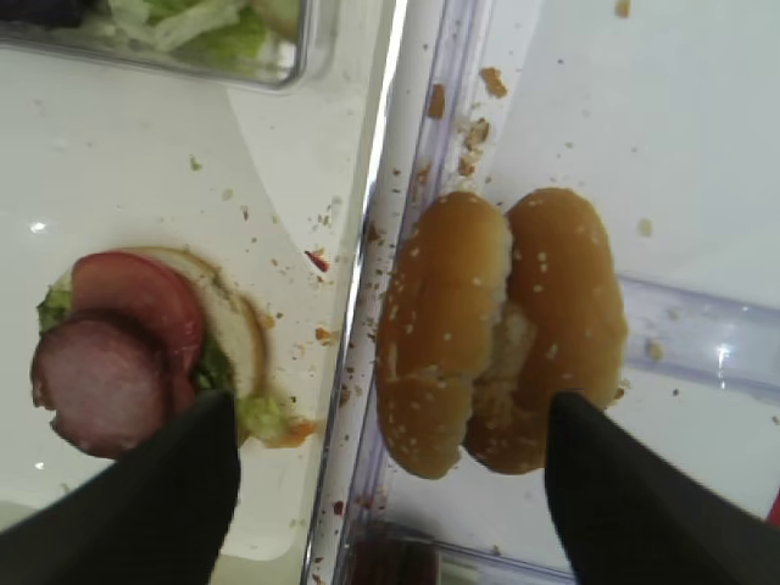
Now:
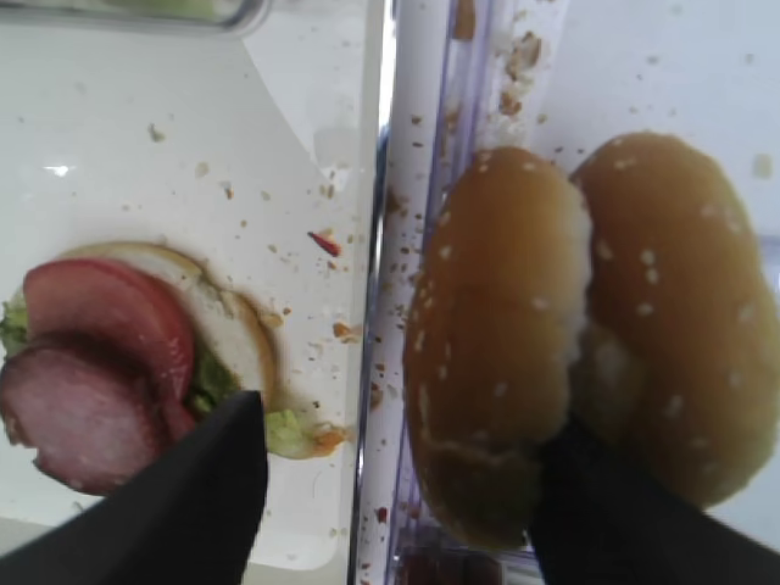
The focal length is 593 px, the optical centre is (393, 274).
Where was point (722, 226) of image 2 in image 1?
[587, 239]
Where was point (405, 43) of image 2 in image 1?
[393, 116]
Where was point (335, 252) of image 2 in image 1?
[324, 269]
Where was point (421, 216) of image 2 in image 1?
[393, 245]
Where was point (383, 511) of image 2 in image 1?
[339, 504]
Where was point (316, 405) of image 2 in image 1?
[293, 399]
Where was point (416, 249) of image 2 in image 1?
[387, 271]
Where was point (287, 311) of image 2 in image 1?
[279, 315]
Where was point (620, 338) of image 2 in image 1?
[522, 310]
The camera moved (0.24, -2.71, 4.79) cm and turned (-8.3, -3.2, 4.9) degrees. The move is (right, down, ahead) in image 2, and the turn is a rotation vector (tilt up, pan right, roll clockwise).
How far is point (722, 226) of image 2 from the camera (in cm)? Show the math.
Same point in image 1: (587, 239)
Lens distortion: small
With the camera's turn undone = (587, 239) rotated by (8.3, 3.2, -4.9) degrees = (621, 131)
Shift in x = 621 - 722 = -101 px
Pixels from centre = 621 - 393 = 228 px
Depth = (focal length * move right - pixels from centre * move ahead) / shift = (593 * 0.24 - 228 * 4.79) / (-101) = (142.32 - 1092.12) / (-101) = -949.8 / (-101) = 9.4 cm
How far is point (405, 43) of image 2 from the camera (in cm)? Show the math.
Same point in image 1: (393, 116)
Lens distortion: small
With the camera's turn undone = (393, 116) rotated by (8.3, 3.2, -4.9) degrees = (409, 19)
Shift in y = 19 - 43 = -24 px
Pixels from centre = 19 - 274 = -255 px
Depth = (focal length * move down - pixels from centre * move ahead) / shift = (593 * (-2.71) - (-255) * 4.79) / (-24) = (-1607.03 - (-1221.45)) / (-24) = -385.58 / (-24) = 16.1 cm
